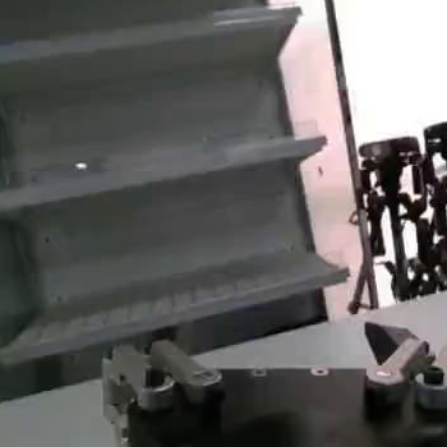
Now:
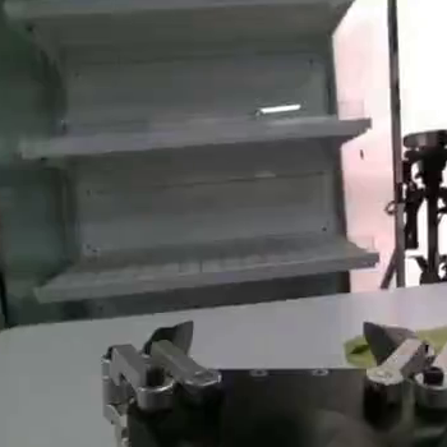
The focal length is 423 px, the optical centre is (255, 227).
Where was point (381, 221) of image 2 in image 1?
[347, 234]
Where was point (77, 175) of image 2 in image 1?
[32, 223]
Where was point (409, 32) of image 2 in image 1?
[350, 46]
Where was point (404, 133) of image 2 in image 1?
[358, 143]
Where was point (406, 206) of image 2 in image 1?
[369, 215]
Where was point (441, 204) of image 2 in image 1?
[402, 211]
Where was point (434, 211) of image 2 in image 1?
[397, 218]
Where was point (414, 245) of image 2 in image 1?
[381, 252]
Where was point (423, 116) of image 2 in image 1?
[374, 125]
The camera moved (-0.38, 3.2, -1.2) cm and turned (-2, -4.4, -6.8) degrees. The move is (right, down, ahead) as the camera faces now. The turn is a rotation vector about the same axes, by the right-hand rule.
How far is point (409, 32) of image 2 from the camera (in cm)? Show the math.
Same point in image 1: (350, 46)
Lens distortion: small
Without the rotation = (350, 46) rotated by (2, 4.4, 6.8) degrees = (409, 39)
Shift in y = 39 − 32 = 7 px, too small to triangulate
Depth by eye ≈ 166.3 cm
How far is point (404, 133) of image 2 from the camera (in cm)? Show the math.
Same point in image 1: (358, 143)
Lens distortion: small
Without the rotation = (358, 143) rotated by (2, 4.4, 6.8) degrees = (404, 141)
Shift in y = 141 − 133 = 8 px, too small to triangulate
Depth by eye ≈ 170.7 cm
